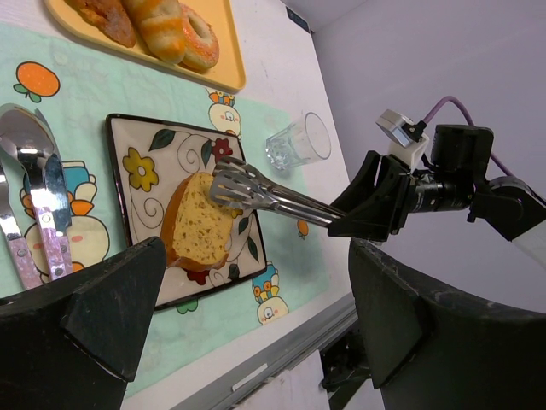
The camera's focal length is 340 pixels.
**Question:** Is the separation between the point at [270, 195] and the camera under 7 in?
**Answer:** no

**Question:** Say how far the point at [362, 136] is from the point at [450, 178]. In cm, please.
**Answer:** About 48.4 cm.

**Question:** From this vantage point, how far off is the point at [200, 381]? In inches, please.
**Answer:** Looks like 14.9 in.

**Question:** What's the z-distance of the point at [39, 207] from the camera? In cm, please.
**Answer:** Looks like 28.5 cm.

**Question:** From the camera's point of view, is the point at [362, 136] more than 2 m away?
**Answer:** no

